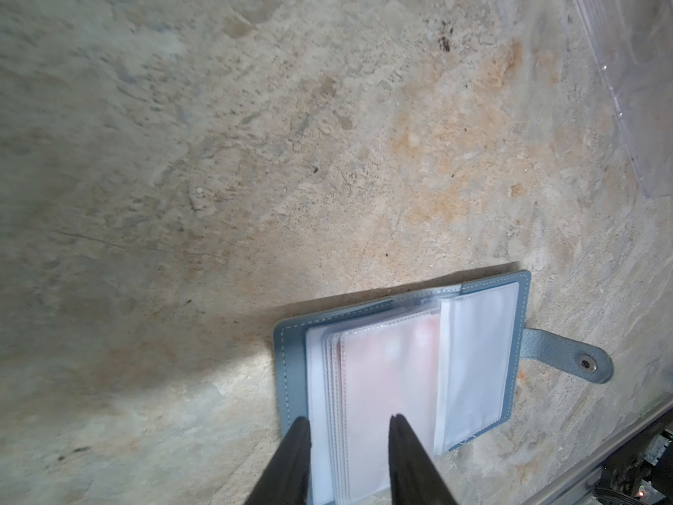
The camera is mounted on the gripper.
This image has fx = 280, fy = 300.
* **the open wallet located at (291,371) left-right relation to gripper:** left
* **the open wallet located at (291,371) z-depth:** 0.121 metres
